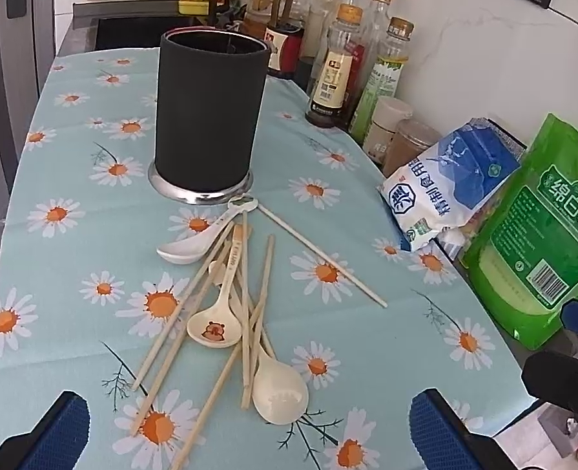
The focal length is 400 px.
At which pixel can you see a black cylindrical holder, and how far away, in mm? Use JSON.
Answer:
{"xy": [210, 109], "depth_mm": 355}

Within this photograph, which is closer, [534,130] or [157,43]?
[534,130]

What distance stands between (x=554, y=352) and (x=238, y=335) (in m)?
0.230

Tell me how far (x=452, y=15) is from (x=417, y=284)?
372 mm

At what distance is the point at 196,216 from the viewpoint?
0.400 m

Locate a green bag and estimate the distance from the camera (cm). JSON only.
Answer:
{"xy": [558, 233], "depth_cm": 33.2}

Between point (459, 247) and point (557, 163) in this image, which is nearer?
point (557, 163)

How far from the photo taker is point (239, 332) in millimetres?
302

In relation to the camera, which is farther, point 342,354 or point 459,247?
point 459,247

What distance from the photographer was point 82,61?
69.8cm

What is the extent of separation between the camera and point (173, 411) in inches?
9.68

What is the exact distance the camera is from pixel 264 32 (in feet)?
2.585

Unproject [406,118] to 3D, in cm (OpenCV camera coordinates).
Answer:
(16.1, -16.0, 51.4)

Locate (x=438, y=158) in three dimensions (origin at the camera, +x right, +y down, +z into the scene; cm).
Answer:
(17.9, -9.4, 44.8)

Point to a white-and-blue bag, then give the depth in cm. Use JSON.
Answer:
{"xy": [448, 184], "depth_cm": 44.4}

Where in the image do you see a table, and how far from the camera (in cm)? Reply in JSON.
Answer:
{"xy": [71, 253], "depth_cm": 32.8}

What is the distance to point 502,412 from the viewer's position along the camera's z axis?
302mm

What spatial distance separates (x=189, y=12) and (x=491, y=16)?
1014 millimetres

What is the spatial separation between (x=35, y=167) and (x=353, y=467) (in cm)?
46.1

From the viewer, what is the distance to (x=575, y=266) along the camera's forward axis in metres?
0.319

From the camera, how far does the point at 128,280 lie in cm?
32.1
